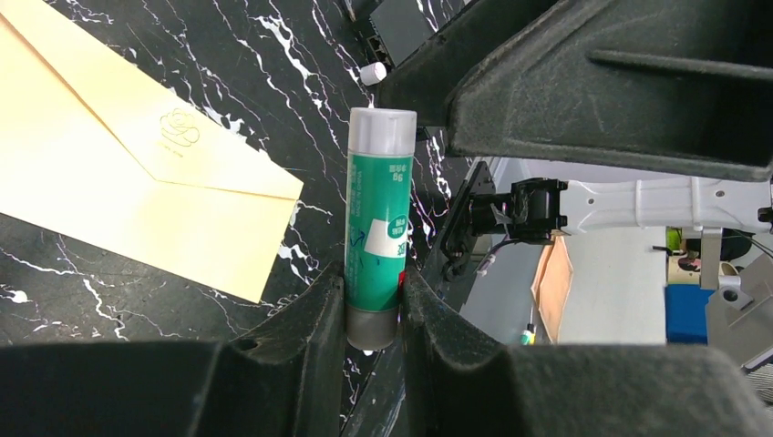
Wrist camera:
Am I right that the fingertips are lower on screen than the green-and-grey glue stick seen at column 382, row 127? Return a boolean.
True.

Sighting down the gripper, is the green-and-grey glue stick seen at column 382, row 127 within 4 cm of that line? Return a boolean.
False

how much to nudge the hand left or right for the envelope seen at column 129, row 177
Left by 15.1 cm.

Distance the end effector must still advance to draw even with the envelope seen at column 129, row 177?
9.3 cm.

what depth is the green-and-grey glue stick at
10.5 cm.

